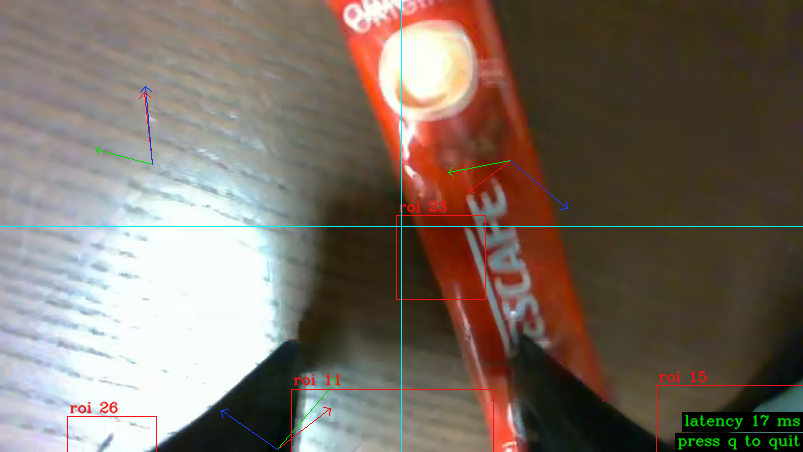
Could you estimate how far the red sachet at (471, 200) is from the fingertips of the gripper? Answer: 4 cm
